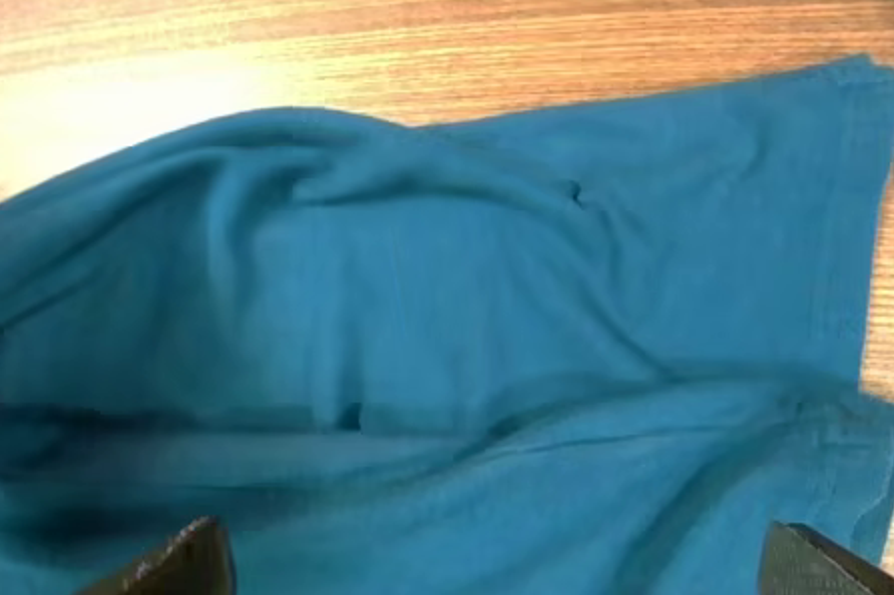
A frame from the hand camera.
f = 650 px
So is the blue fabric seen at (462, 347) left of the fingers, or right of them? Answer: left
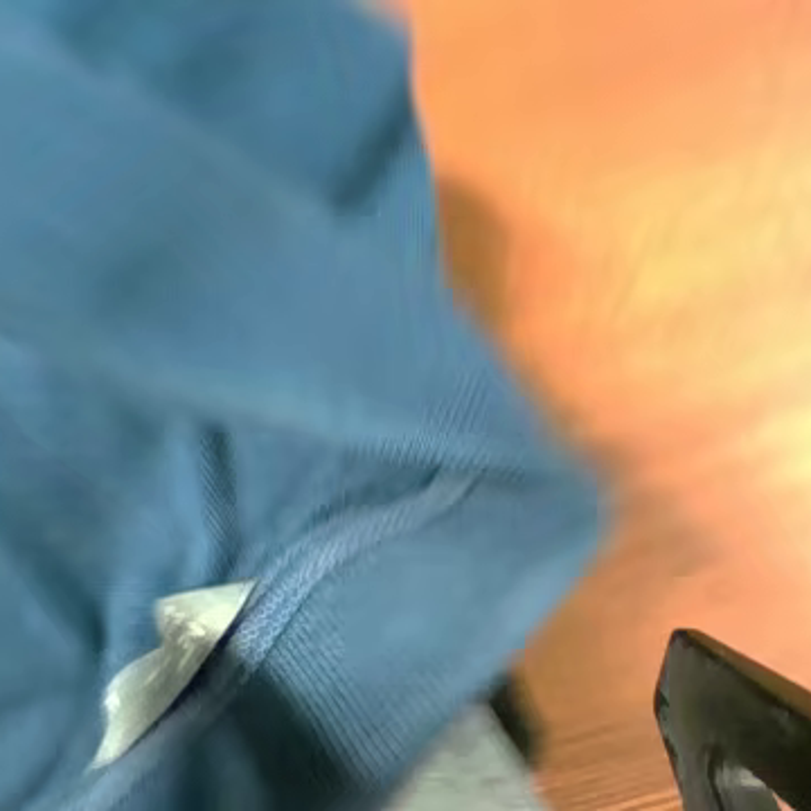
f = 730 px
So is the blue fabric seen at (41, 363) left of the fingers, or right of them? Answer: left
